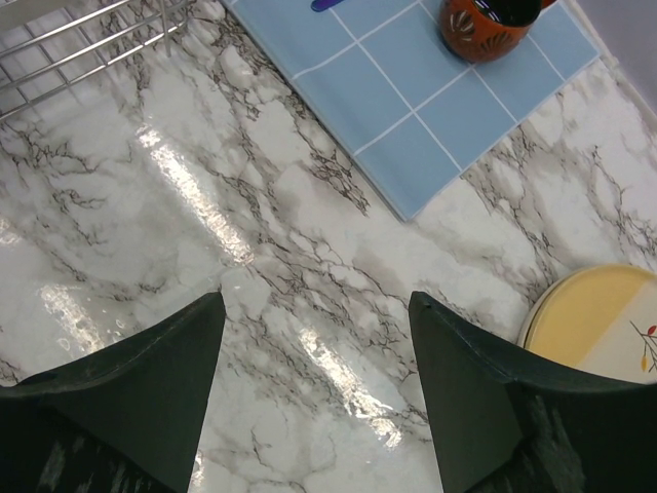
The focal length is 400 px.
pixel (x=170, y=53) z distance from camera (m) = 0.331
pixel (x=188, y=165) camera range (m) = 0.321
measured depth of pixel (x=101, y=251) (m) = 0.298
